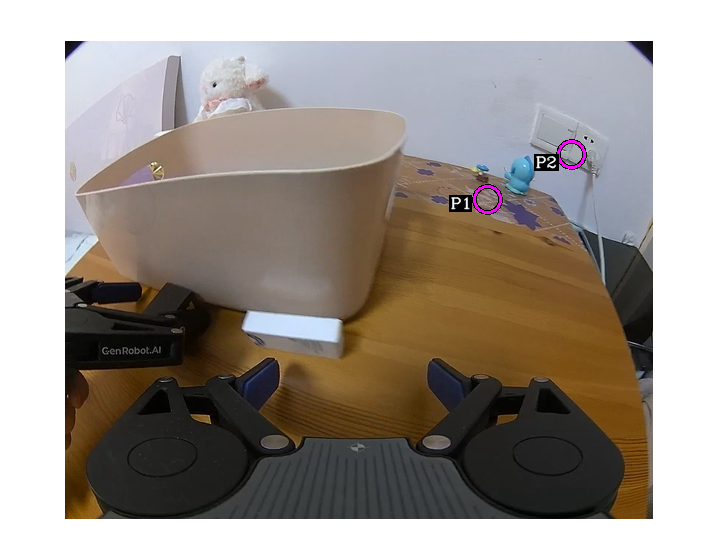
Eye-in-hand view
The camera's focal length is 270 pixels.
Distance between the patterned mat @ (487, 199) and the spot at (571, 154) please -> ~24.7 cm
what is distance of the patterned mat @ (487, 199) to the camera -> I'd estimate 36.3 cm.
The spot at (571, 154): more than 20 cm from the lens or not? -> Yes
